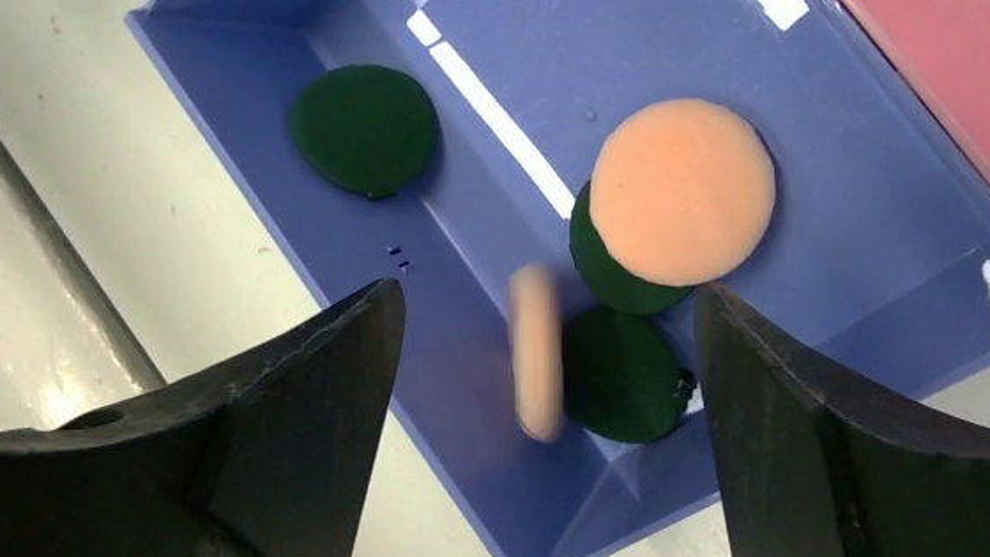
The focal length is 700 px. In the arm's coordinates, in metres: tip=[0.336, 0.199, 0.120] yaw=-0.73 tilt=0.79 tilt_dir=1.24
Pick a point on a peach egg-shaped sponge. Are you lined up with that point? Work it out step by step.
Peach egg-shaped sponge: pixel (685, 186)
Going straight down, the gripper lands at: (642, 234)
Error right in the image ≈ 0.011 m
Error up in the image ≈ 0.016 m
Image right, in the arm's axes = (cos(yaw), sin(yaw)) = (cos(-0.73), sin(-0.73)) = (0.745, -0.667)
Image up, in the arm's axes = (-sin(yaw), cos(yaw)) = (0.667, 0.745)
Move = error right × image right + error up × image up = 0.011 × (0.745, -0.667) + 0.016 × (0.667, 0.745) = (0.019, 0.005) m
Goal = tip + move = (0.336, 0.199) + (0.019, 0.005) = (0.355, 0.204) m
Distance to move = √(0.019² + 0.005²) = 0.01965 m
Lined up (within 0.02 m)? 0.01965 < 0.02, so yes
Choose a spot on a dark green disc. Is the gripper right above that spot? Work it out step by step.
Dark green disc: pixel (363, 124)
Going straight down, the gripper lands at: (642, 234)
Error right in the image ≈ -0.107 m
Error up in the image ≈ 0.033 m
Image right, in the arm's axes = (cos(yaw), sin(yaw)) = (cos(-0.73), sin(-0.73)) = (0.745, -0.667)
Image up, in the arm's axes = (-sin(yaw), cos(yaw)) = (0.667, 0.745)
Move = error right × image right + error up × image up = -0.107 × (0.745, -0.667) + 0.033 × (0.667, 0.745) = (-0.058, 0.096) m
Goal = tip + move = (0.336, 0.199) + (-0.058, 0.096) = (0.278, 0.295) m
Distance to move = √((-0.058)² + 0.096²) = 0.112 m
Lined up (within 0.02 m)? 0.112 ≥ 0.02, so no
